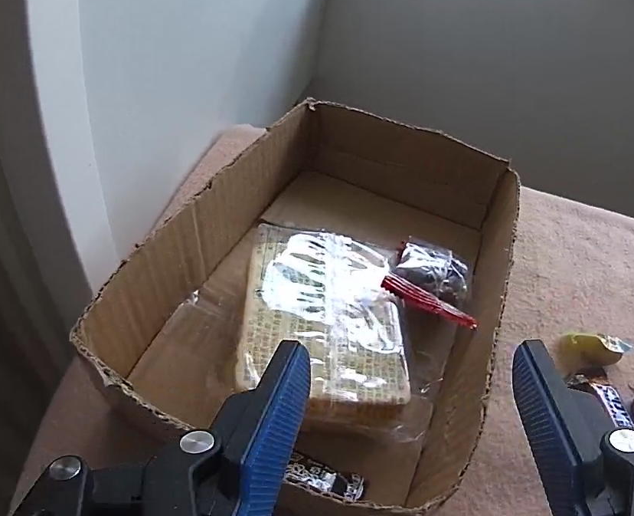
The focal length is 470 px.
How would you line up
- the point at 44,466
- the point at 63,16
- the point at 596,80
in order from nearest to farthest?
1. the point at 63,16
2. the point at 44,466
3. the point at 596,80

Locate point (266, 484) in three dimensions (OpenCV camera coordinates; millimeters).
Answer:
(-11, 43, 82)

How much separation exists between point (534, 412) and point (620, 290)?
0.978 feet

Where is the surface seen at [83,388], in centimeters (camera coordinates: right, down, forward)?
(-13.1, 7.1, 23.0)

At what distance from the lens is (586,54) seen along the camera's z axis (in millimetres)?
662

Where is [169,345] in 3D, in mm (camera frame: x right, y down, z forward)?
(-82, 48, 248)

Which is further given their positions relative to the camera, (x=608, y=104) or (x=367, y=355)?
(x=608, y=104)

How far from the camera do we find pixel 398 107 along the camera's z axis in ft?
2.70

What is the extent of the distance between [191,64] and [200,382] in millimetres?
228

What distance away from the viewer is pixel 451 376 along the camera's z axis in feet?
0.77

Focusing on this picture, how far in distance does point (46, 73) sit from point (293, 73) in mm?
549

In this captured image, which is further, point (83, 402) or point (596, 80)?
point (596, 80)

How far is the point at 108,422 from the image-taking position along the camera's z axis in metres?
0.22

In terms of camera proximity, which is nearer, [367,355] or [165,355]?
[367,355]

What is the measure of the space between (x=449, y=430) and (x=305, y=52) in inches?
25.30

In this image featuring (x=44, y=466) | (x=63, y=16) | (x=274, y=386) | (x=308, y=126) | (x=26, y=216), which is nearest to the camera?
(x=274, y=386)

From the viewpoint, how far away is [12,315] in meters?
0.30

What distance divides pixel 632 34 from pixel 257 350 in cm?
81.0

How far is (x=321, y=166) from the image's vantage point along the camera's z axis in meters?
0.37

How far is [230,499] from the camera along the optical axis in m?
0.07

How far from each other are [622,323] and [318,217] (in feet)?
0.79

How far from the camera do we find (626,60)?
645 mm

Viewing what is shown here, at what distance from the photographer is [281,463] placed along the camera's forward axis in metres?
0.09
